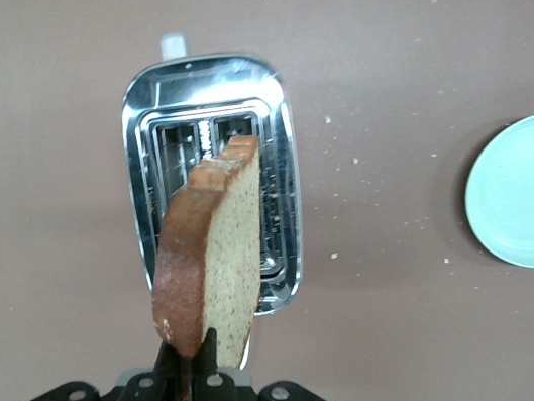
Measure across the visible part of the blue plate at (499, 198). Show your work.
Actual span ≈ 16.0 cm
Opposite edges: (499, 133), (499, 258)
Apparent span = 258 − 133 = 125 px
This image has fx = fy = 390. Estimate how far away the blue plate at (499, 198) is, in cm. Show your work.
Depth = focal length × actual span ÷ apparent span = 390 × 16.0 ÷ 125 = 49.9 cm
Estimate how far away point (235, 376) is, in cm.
13.1
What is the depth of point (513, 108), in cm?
48.5
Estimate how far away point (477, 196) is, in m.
0.50
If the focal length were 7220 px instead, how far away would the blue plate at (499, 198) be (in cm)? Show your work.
Depth = focal length × actual span ÷ apparent span = 7220 × 16.0 ÷ 125 = 924.2 cm
